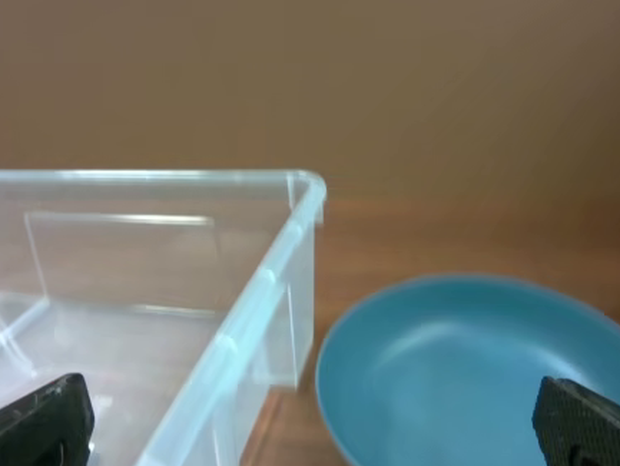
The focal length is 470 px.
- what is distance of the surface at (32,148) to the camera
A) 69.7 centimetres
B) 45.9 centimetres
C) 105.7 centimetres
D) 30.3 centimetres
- A) 69.7 centimetres
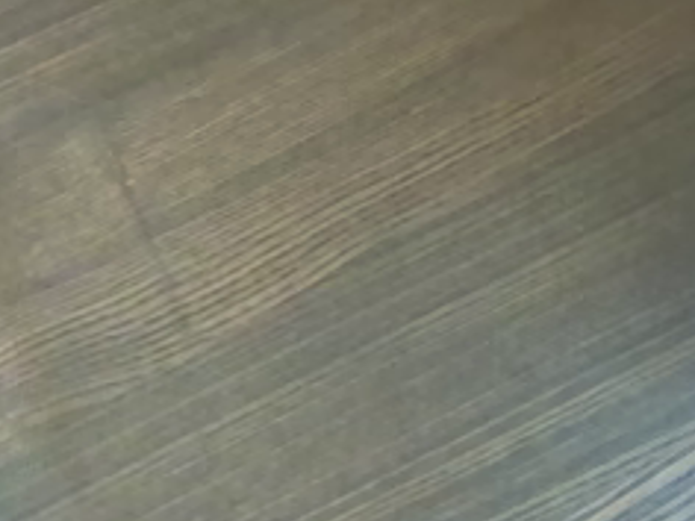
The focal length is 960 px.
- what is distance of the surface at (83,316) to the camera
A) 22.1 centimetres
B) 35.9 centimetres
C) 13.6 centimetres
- B) 35.9 centimetres
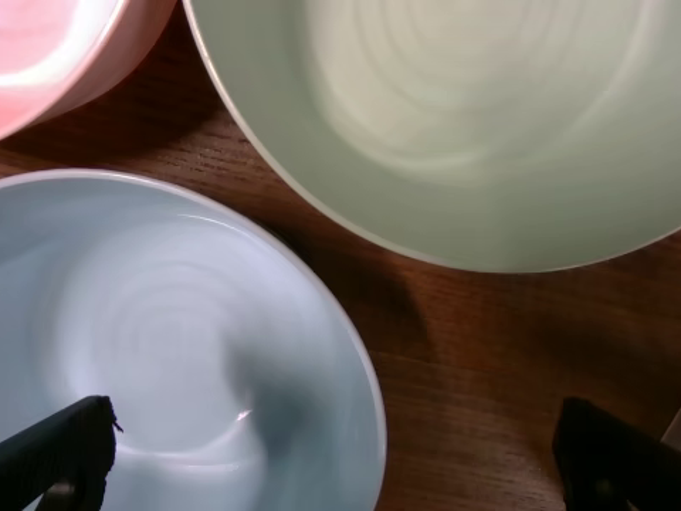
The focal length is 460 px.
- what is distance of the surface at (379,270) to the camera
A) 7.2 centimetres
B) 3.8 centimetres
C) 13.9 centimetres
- C) 13.9 centimetres
